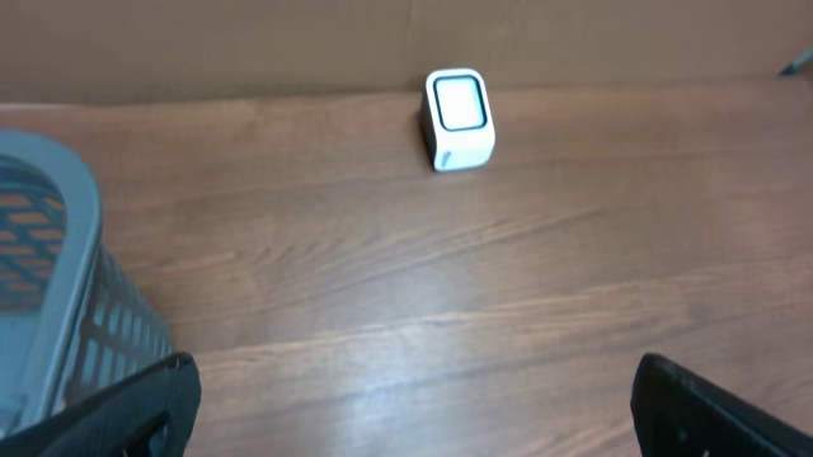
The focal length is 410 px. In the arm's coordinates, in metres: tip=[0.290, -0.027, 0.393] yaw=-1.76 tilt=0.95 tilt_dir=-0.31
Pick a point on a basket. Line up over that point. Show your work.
Basket: at (92, 340)
Going straight down, the gripper lands at: (346, 430)
Error right in the image ≈ -0.170 m
Error up in the image ≈ 0.043 m
Image right, in the arm's axes = (cos(yaw), sin(yaw)) = (cos(-1.76), sin(-1.76)) = (-0.188, -0.982)
Image up, in the arm's axes = (-sin(yaw), cos(yaw)) = (0.982, -0.188)
Move = error right × image right + error up × image up = -0.170 × (-0.188, -0.982) + 0.043 × (0.982, -0.188) = (0.074, 0.159) m
Goal = tip + move = (0.290, -0.027) + (0.074, 0.159) = (0.364, 0.132) m
Distance to move = √(0.074² + 0.159²) = 0.175 m
Lined up before the move (within 0.02 m)? 0.175 ≥ 0.02, so no
